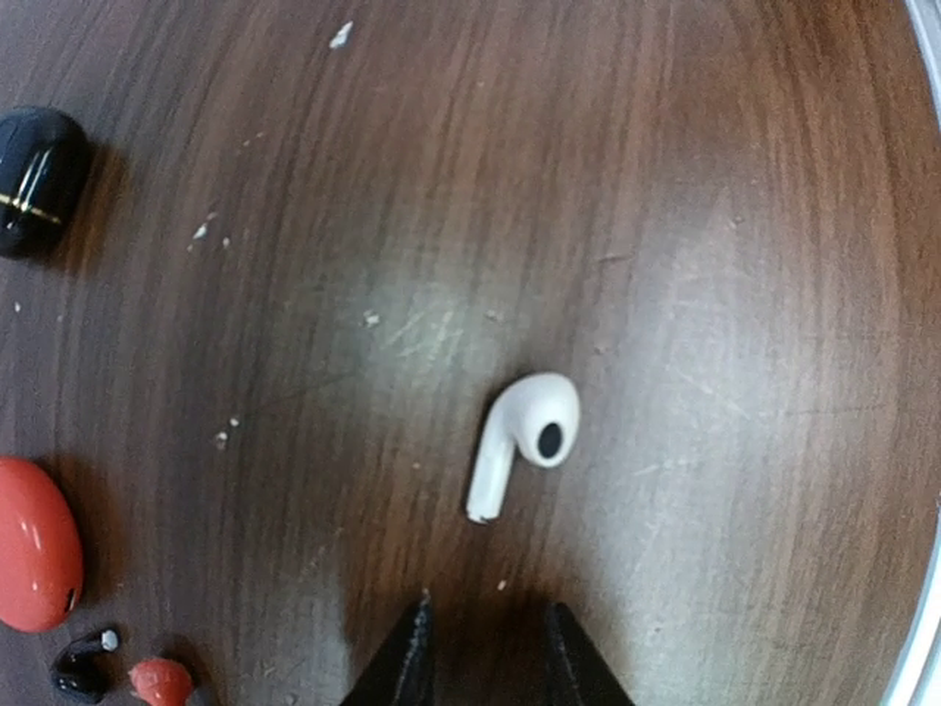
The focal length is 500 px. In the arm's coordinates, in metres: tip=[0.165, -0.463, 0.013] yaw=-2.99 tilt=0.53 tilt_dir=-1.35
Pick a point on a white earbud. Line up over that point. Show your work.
White earbud: pixel (534, 415)
Going straight down, the gripper lands at: (488, 622)
Gap right in the picture ≈ 0.008 m
Gap up in the picture ≈ 0.043 m
Picture right, in the arm's axes = (cos(yaw), sin(yaw)) = (cos(-2.99), sin(-2.99)) = (-0.989, -0.151)
Picture up, in the arm's axes = (-sin(yaw), cos(yaw)) = (0.151, -0.989)
Move = gap right * picture right + gap up * picture up = 0.008 * (-0.989, -0.151) + 0.043 * (0.151, -0.989) = (-0.001, -0.044) m
New position = tip + move = (0.165, -0.463) + (-0.001, -0.044) = (0.164, -0.507) m
Distance to move = sqrt((-0.001)^2 + (-0.044)^2) = 0.044 m
Lined up already (within 0.02 m)? 0.044 >= 0.02, so no
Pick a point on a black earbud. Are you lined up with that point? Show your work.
Black earbud: pixel (99, 643)
Going straight down, the gripper lands at: (488, 622)
Gap right in the picture ≈ -0.108 m
Gap up in the picture ≈ -0.023 m
Picture right, in the arm's axes = (cos(yaw), sin(yaw)) = (cos(-2.99), sin(-2.99)) = (-0.989, -0.151)
Picture up, in the arm's axes = (-sin(yaw), cos(yaw)) = (0.151, -0.989)
Move = gap right * picture right + gap up * picture up = -0.108 * (-0.989, -0.151) + (-0.023) * (0.151, -0.989) = (0.103, 0.039) m
New position = tip + move = (0.165, -0.463) + (0.103, 0.039) = (0.268, -0.424) m
Distance to move = sqrt(0.103^2 + 0.039^2) = 0.110 m
Lined up (within 0.02 m)? 0.110 >= 0.02, so no
